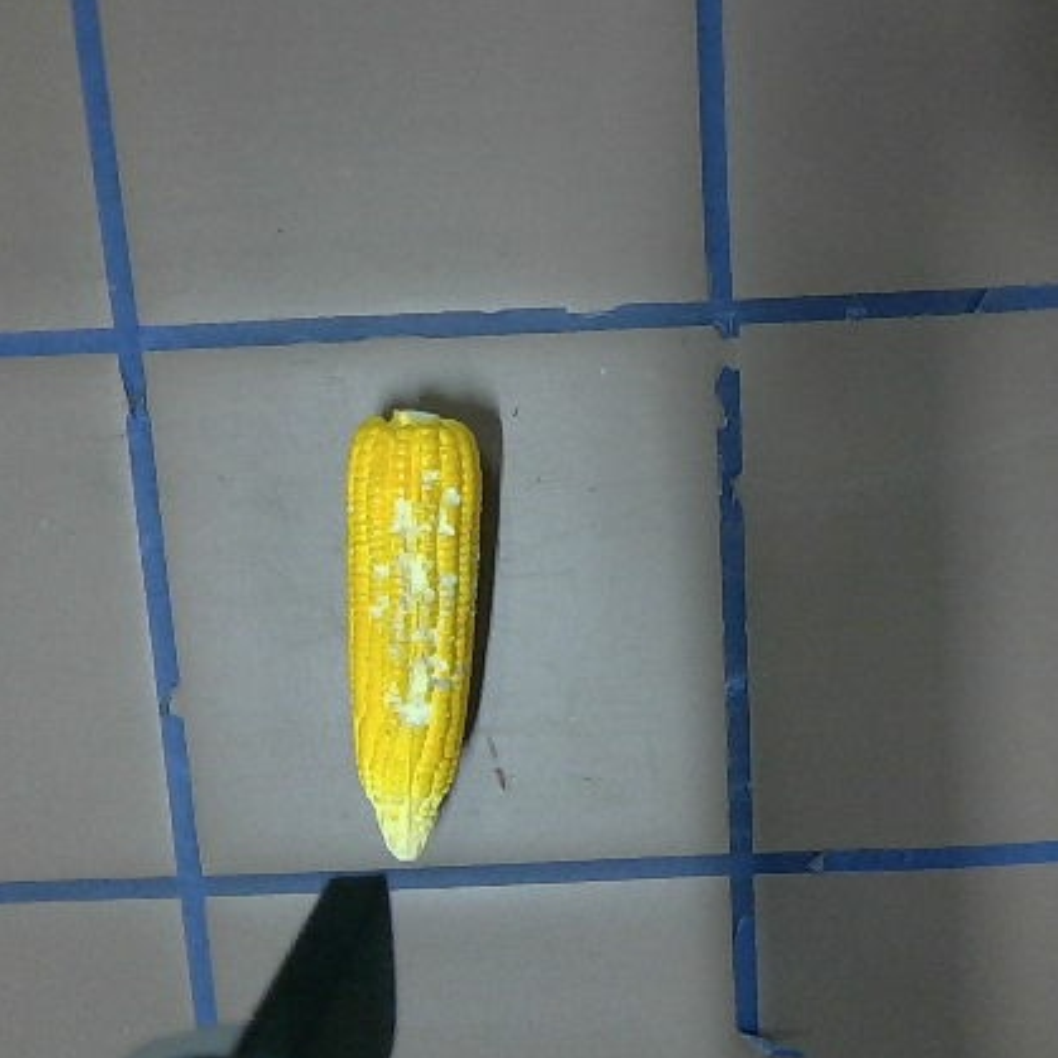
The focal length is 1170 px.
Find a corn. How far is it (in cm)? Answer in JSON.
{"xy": [415, 460], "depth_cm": 43.7}
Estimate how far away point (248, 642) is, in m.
0.495
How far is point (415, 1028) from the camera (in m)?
0.527
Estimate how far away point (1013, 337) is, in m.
0.472
